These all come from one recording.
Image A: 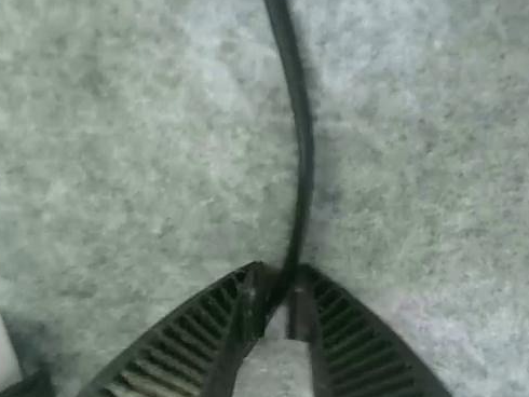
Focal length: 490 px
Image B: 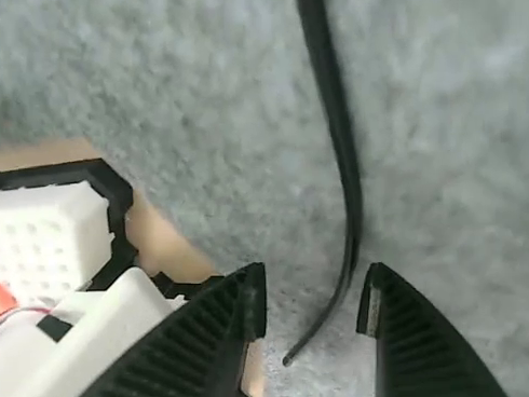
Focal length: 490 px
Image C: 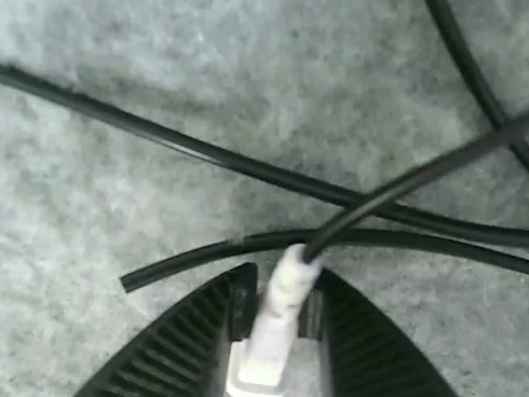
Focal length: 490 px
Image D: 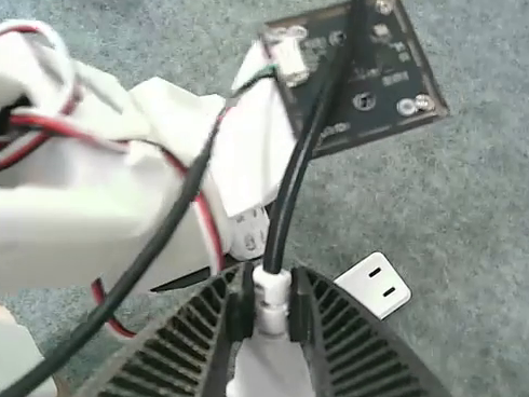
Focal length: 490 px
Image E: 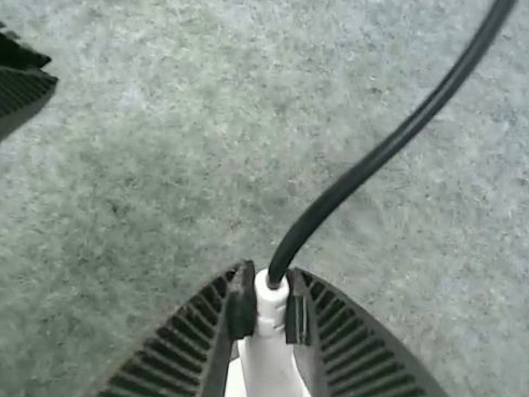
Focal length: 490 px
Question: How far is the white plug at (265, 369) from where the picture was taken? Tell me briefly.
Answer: 13.9 centimetres.

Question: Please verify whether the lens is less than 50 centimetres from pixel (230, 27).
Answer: yes

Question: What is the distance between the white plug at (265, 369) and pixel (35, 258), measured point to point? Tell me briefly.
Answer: approx 9.9 centimetres

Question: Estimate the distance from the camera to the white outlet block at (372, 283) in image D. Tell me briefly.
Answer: Looks like 27.4 centimetres.

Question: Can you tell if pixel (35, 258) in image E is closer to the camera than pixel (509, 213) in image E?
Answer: yes

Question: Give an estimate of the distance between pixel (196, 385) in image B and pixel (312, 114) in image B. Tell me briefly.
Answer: 6.5 centimetres or so.

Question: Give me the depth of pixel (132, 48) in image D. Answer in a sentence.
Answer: It's roughly 35.3 centimetres from the lens.

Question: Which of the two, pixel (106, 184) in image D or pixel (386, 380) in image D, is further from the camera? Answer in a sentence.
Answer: Pixel (106, 184) in image D is more distant.

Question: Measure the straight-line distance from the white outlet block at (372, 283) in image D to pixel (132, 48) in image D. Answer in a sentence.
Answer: I get 23.2 centimetres.

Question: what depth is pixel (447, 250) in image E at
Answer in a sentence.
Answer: I'd say 22.1 centimetres.

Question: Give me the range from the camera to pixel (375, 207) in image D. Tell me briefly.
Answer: Roughly 30.1 centimetres.

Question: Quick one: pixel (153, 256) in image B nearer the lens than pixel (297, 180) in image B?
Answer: no

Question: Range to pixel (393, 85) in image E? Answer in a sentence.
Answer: That's 24.8 centimetres.

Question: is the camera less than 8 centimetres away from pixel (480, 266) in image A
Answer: no

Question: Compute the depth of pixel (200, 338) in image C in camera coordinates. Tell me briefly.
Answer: 10.0 centimetres.

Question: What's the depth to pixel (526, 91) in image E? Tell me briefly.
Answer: Approximately 26.5 centimetres.

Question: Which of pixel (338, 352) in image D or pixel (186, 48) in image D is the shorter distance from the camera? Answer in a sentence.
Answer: The closer one is pixel (338, 352) in image D.

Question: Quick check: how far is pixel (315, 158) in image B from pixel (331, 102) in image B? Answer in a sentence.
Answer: I'd say 1.8 centimetres.

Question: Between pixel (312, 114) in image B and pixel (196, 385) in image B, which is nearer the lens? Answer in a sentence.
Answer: I'd say pixel (196, 385) in image B.

